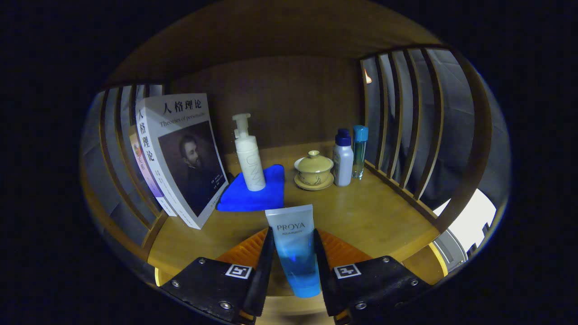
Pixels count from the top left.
Estimate depth: the wooden countertop at (x=370, y=216). Report lengths in centimeters. Leave out the unit.
21.9

Estimate how far from the lens point (x=269, y=111) is. Report lengths in centimeters. Leave out the unit.
32.7

How far from the blue cloth at (x=258, y=195) is point (x=269, y=111) (centimeters)? Leave out the unit.
22.4

